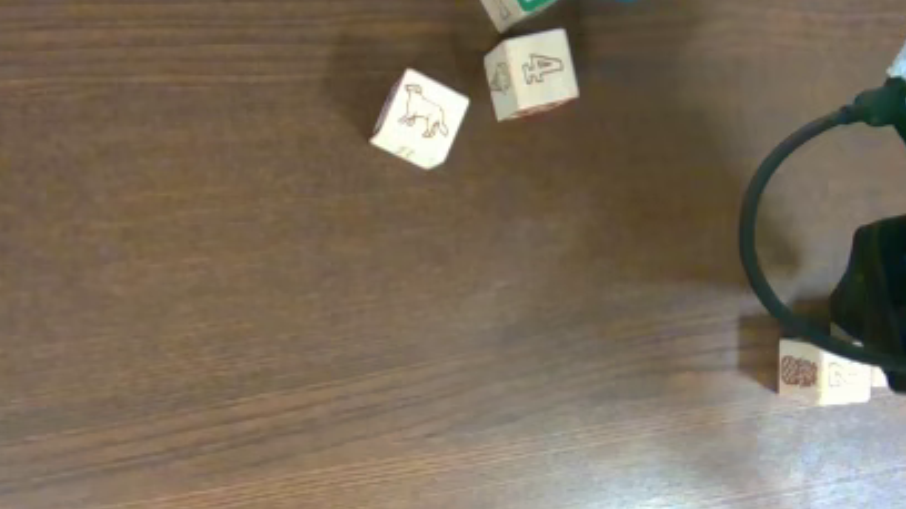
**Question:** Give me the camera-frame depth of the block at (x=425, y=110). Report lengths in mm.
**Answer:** 303 millimetres.

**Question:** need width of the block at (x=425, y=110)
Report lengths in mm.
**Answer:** 31 millimetres.

